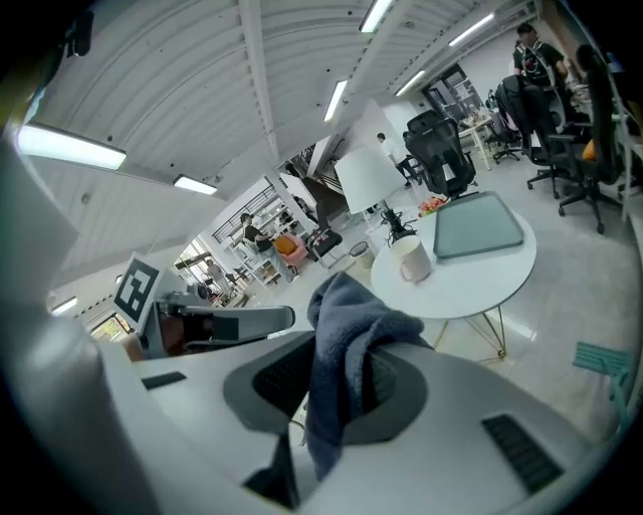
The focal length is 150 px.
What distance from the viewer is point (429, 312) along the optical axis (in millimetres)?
260

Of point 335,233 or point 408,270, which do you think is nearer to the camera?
point 408,270

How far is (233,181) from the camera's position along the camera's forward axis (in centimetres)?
321.4

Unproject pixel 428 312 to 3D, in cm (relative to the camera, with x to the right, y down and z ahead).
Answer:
(20.7, 11.5, 26.1)

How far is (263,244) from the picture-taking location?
9.006ft

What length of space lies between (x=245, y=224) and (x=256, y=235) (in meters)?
0.451

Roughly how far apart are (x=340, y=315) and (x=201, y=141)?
3022 millimetres

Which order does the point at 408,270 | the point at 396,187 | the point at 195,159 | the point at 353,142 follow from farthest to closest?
the point at 353,142 → the point at 195,159 → the point at 396,187 → the point at 408,270

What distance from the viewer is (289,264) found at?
3138 millimetres

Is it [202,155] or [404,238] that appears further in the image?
[202,155]

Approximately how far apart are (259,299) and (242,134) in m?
3.489

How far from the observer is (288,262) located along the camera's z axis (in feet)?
10.233

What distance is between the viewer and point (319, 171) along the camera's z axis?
547.0cm

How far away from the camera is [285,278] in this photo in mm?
2987

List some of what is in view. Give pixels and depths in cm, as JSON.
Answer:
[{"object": "blue cloth", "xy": [346, 323], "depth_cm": 8.0}]

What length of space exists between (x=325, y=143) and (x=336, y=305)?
18.895 feet

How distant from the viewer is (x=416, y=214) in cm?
113.0

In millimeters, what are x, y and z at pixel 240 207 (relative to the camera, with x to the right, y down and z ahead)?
(-2690, -1510, 4359)
